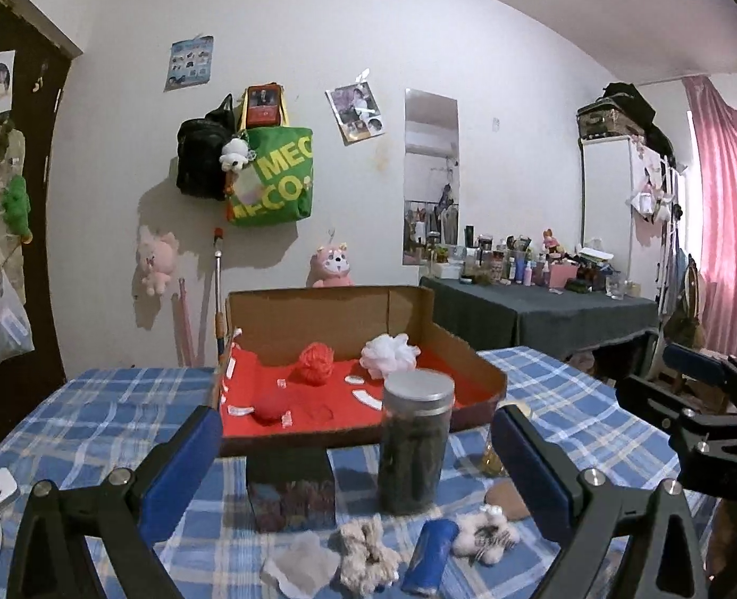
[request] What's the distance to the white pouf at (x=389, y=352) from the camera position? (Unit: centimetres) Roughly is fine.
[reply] Roughly 52 centimetres from the viewpoint.
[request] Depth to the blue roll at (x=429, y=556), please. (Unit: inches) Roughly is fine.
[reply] It's roughly 7 inches from the lens.
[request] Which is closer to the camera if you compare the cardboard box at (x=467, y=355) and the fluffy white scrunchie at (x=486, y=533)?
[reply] The fluffy white scrunchie is nearer the lens.
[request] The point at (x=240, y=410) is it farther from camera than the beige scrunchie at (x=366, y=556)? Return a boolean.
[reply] True
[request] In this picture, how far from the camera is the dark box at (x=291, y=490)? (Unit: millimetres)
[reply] The camera is 212 millimetres from the dark box at (x=291, y=490).
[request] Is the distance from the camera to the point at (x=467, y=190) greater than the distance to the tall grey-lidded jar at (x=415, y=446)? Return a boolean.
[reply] True
